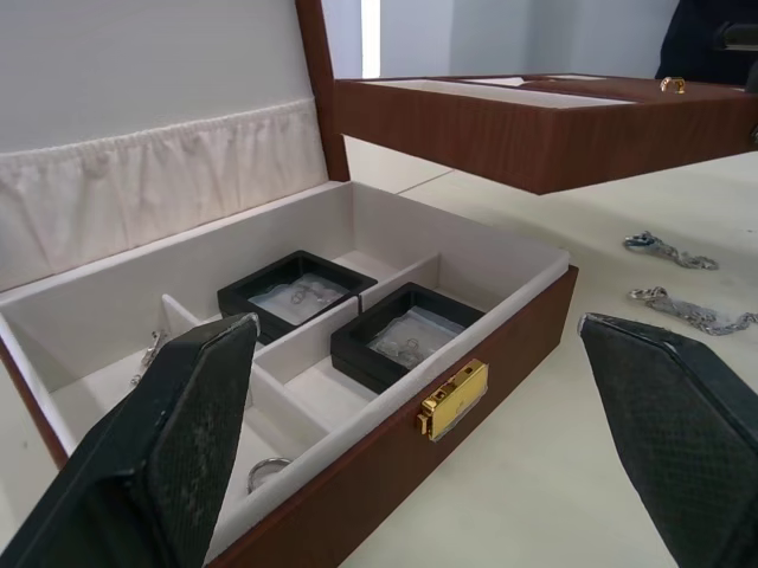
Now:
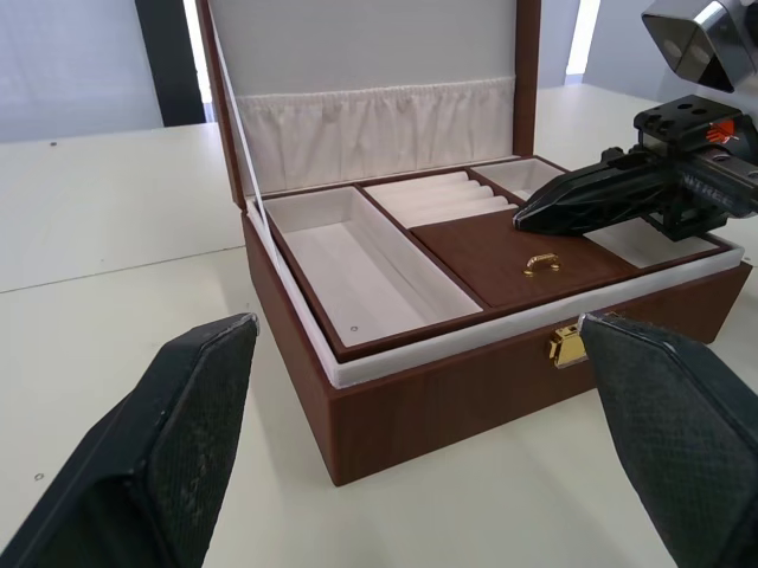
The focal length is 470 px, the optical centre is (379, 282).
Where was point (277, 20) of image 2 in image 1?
out of view
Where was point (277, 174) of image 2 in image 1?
[34, 257]
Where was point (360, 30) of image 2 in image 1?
[113, 59]
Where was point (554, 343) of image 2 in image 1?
[424, 417]
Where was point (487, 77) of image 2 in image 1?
[284, 101]
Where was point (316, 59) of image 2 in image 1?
[57, 102]
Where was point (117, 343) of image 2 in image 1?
out of view
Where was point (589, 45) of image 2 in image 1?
[378, 52]
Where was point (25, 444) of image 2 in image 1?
out of view
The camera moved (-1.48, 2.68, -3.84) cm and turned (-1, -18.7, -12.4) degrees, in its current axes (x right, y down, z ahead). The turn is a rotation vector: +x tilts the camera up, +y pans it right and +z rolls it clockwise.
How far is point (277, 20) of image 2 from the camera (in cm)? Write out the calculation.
In image 1: out of view, so can't triangulate
Estimated depth ~ 28.1 cm
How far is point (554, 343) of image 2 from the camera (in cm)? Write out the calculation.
In image 1: (424, 417)
Lens distortion: small
With the camera's turn undone = (424, 417) rotated by (1, 18.7, 12.4) degrees = (555, 443)
Shift in y = 443 - 343 = 100 px
Pixels from centre = 443 - 282 = 161 px
Depth = (focal length * move down - pixels from centre * move ahead) / shift = (470 * 2.68 - 161 * (-3.84)) / 100 = (1259.6 - (-618.24)) / 100 = 1877.84 / 100 = 18.8 cm
